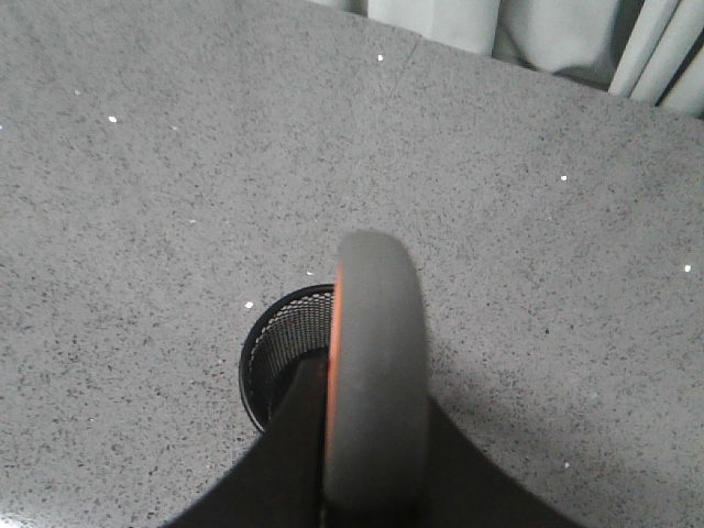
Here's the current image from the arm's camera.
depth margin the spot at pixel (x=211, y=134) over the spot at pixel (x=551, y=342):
7.5cm
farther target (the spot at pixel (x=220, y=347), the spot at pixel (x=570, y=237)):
the spot at pixel (x=570, y=237)
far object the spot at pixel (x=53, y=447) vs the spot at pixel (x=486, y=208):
the spot at pixel (x=486, y=208)
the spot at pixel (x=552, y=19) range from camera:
51.8cm
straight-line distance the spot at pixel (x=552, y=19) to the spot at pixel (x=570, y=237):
22.9cm
